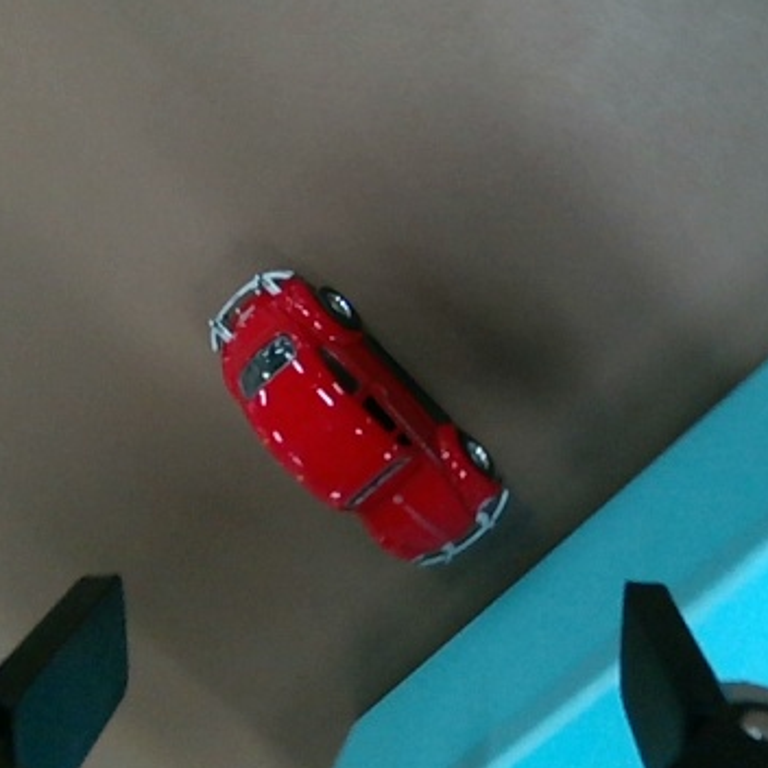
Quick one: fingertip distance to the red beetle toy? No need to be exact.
97 mm
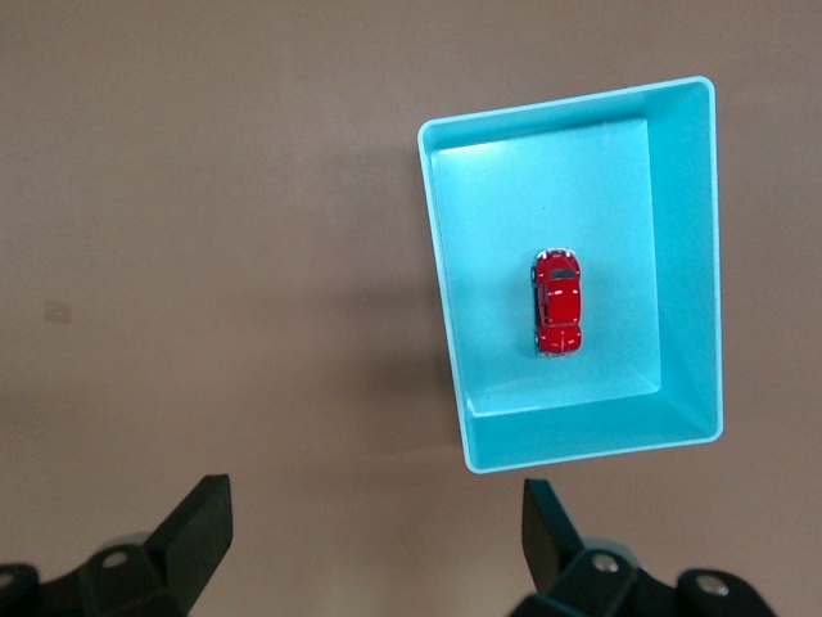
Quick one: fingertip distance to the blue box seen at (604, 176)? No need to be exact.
443 mm
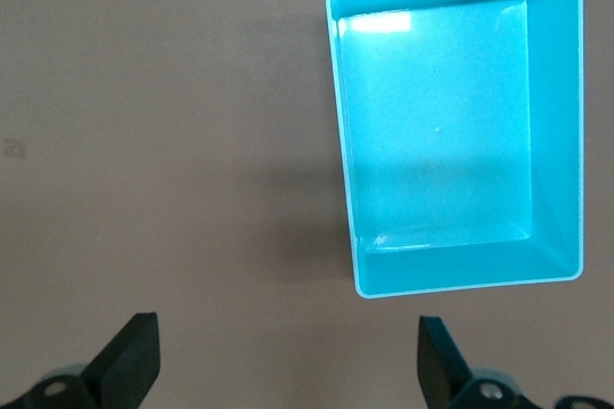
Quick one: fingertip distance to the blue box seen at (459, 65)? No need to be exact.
436 mm
